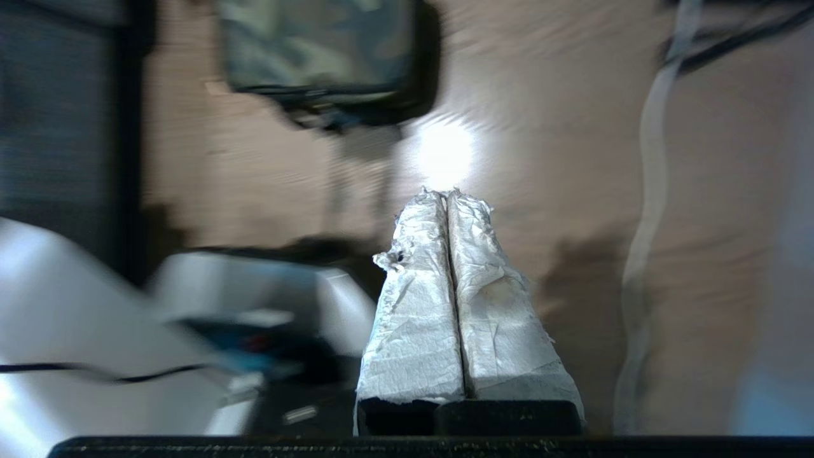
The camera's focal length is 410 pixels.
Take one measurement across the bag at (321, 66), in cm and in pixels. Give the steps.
Physical span ≈ 36.7 cm
Endpoints: (221, 66), (441, 66)
Span in the image = 441 − 221 = 220 px
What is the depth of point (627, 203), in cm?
69.5
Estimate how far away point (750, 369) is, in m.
0.688
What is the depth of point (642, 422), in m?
0.744
